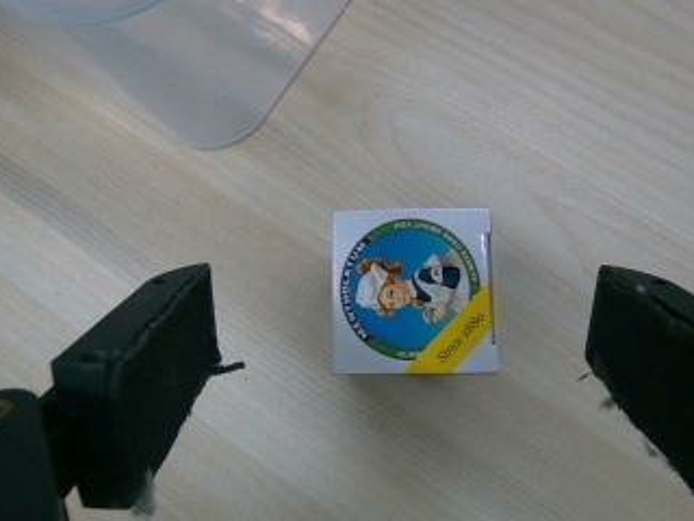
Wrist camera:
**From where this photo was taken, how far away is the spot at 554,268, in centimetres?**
The distance between the lens and the spot at 554,268 is 18.9 centimetres.

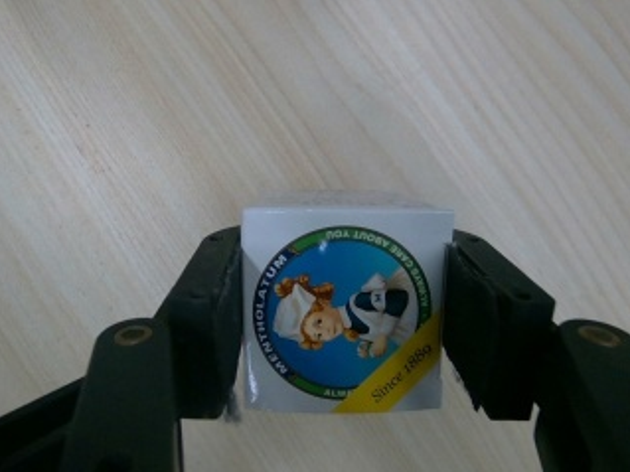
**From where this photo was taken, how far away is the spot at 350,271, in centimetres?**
The distance between the lens and the spot at 350,271 is 7.6 centimetres.

